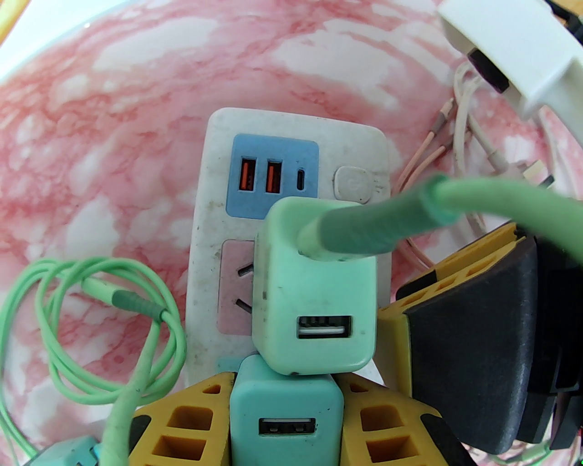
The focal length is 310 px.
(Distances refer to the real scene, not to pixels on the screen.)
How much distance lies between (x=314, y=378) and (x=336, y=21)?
0.702 feet

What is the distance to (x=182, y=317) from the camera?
0.425ft

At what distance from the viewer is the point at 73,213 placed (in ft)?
0.426

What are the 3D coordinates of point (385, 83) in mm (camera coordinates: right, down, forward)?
(64, -95, 167)

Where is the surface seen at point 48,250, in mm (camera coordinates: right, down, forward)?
(-123, 8, 124)

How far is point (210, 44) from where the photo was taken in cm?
15.6

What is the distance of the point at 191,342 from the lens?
10.1 centimetres

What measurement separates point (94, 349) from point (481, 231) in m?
0.213

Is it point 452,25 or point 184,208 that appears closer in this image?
point 452,25

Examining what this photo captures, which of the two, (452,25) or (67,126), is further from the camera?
(67,126)

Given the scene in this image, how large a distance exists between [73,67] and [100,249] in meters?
0.131

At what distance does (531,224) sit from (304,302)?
0.047 meters

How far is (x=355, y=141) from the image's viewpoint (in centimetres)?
12.2

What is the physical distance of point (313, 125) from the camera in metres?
0.120

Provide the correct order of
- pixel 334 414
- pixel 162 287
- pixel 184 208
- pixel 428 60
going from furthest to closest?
pixel 428 60 > pixel 184 208 > pixel 162 287 > pixel 334 414

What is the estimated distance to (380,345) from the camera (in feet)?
0.289

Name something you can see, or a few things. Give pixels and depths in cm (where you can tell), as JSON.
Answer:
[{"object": "teal plug", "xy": [285, 409], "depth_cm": 5.9}, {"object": "green cable", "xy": [364, 222]}, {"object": "mint plug", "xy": [314, 291], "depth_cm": 6.6}]

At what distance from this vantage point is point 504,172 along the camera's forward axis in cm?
15.0
